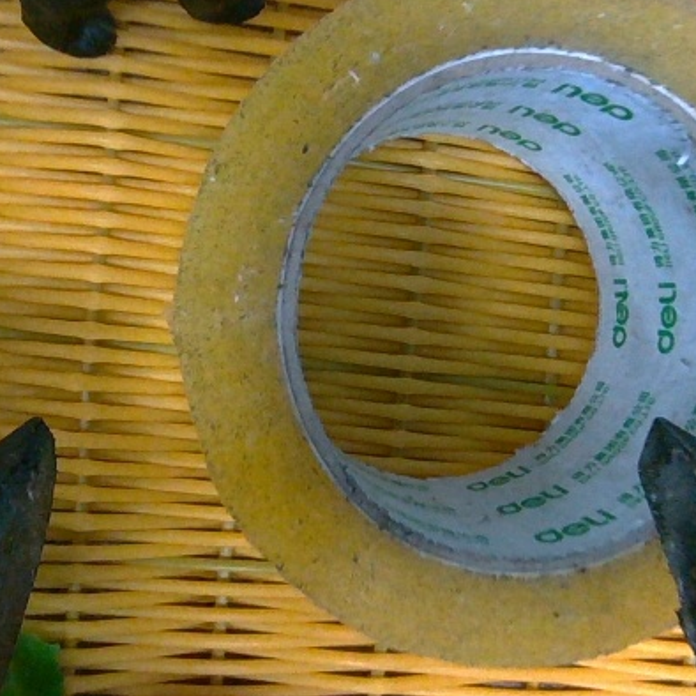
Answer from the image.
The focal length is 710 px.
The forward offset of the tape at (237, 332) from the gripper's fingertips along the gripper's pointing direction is 8 mm.
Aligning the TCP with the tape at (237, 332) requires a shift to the left.
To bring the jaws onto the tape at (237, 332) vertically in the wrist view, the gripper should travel 14 mm up.
